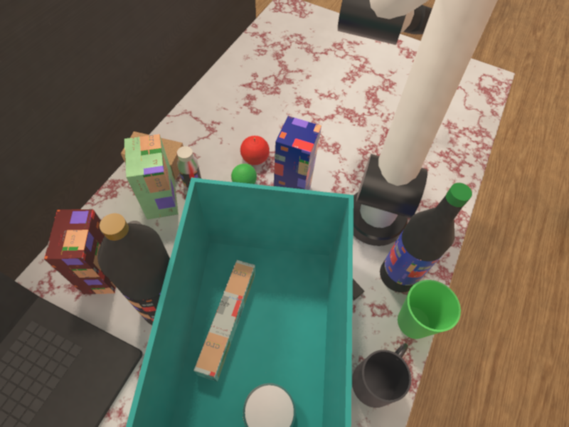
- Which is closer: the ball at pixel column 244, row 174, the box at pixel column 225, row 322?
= box
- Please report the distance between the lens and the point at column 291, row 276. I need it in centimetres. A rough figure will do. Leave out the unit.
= 80
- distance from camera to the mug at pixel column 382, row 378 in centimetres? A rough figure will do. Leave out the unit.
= 71
